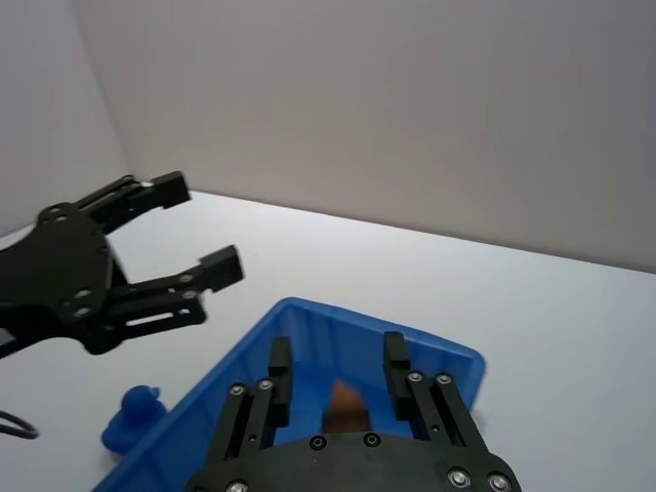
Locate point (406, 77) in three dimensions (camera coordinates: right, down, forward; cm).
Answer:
(9.7, -20.4, 48.4)

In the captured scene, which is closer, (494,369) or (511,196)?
(494,369)

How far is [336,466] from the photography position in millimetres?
97

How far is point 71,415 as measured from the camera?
0.370 metres

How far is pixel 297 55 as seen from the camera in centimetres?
54.2

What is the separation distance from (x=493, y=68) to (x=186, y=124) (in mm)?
516

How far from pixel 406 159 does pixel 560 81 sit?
0.192 metres

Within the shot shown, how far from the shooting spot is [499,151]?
473 millimetres

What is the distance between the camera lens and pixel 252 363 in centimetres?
32.6

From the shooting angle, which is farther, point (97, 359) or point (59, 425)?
point (97, 359)

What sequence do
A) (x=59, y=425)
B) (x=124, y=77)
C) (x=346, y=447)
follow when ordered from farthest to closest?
(x=124, y=77) → (x=59, y=425) → (x=346, y=447)

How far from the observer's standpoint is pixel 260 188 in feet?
2.301

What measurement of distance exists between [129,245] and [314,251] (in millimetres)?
296

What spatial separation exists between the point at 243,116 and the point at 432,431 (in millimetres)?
604

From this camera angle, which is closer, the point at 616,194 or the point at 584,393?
the point at 584,393

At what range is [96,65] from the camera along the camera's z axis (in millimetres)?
759

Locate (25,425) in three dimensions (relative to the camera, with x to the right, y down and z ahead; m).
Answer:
(-0.272, 0.162, 0.362)

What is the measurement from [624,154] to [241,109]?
1.663 ft

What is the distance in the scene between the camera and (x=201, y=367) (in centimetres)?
40.2

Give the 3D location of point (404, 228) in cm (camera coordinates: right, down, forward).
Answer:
(11.5, -2.7, 59.1)

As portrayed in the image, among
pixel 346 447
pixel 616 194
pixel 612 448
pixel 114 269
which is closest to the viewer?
pixel 346 447

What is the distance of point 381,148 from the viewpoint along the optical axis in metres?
0.548

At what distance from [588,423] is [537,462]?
0.189 ft
